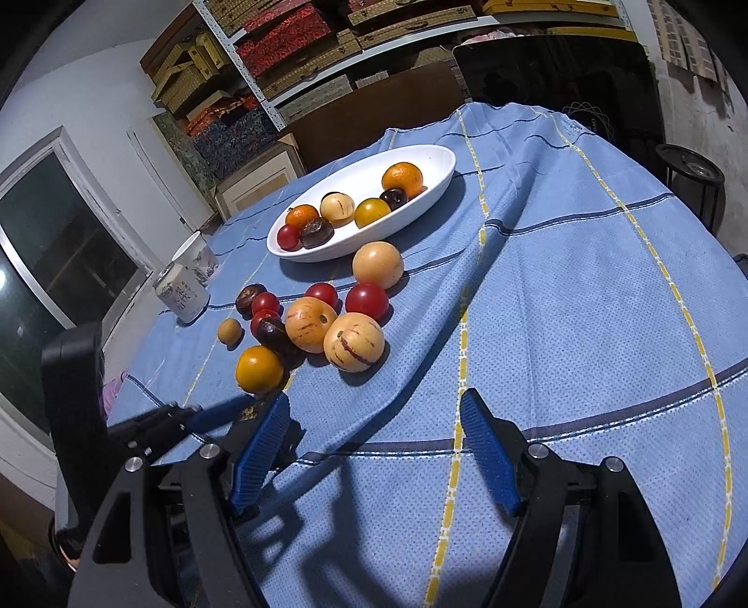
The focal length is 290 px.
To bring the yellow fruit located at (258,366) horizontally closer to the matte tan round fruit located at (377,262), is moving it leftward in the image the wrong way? Yes.
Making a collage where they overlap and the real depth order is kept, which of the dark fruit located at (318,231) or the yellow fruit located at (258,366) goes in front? The yellow fruit.
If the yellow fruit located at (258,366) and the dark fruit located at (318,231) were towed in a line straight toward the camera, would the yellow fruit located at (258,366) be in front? Yes.
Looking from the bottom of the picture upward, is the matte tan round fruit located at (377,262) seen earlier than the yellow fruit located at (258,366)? No.
